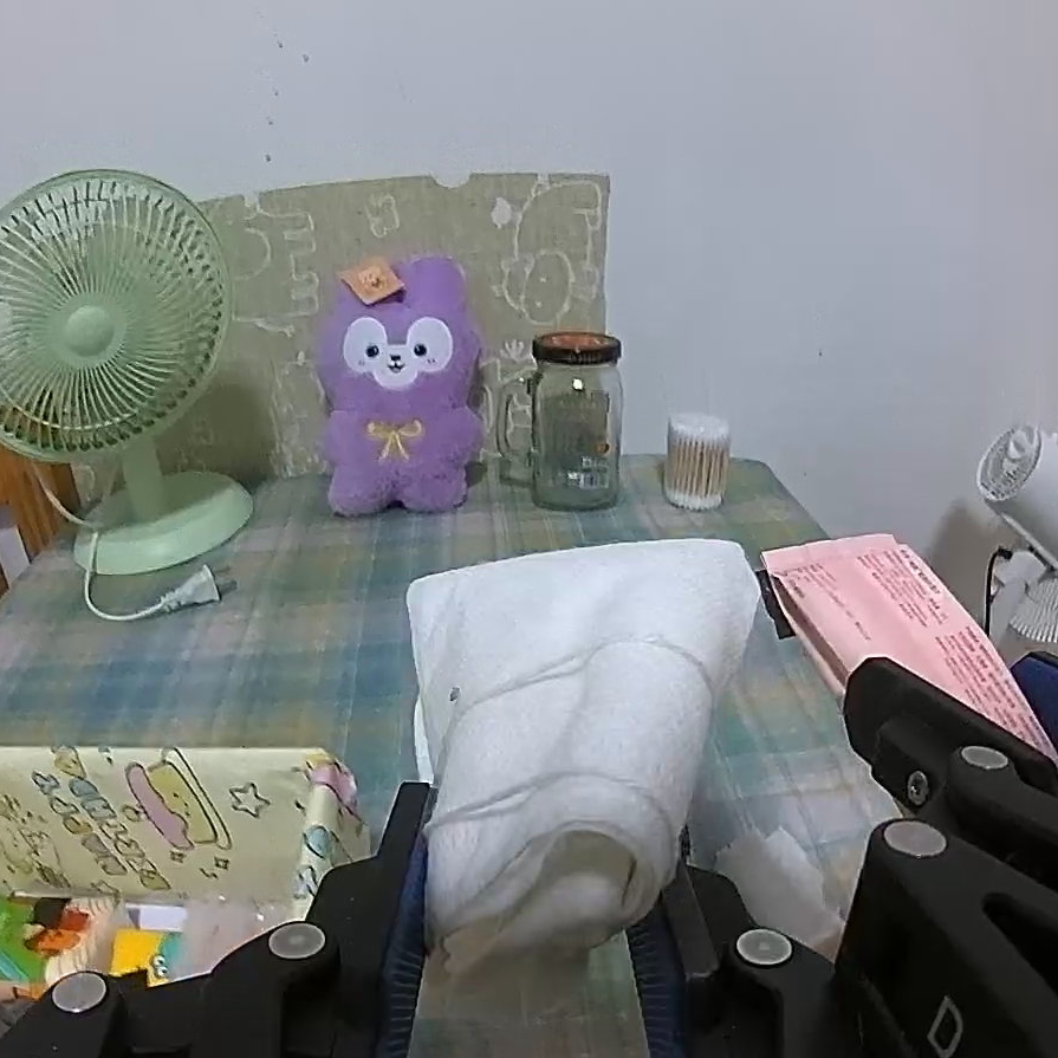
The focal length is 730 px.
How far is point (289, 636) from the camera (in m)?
0.464
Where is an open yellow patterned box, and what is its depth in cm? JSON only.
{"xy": [65, 903], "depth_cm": 24.7}
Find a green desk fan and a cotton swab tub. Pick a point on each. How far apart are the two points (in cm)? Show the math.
Green desk fan: at (95, 358), depth ≈ 40.7 cm
Cotton swab tub: at (696, 461), depth ≈ 59.0 cm
Difference across the image ≈ 43.6 cm
Depth difference = 59.0 − 40.7 = 18.3 cm
Distance = √(difference across the image² + depth difference²) = √(43.6² + 18.3²) = 47.3 cm
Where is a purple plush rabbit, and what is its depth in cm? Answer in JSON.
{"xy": [402, 394], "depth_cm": 56.1}
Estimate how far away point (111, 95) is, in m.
0.453
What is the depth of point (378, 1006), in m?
0.068
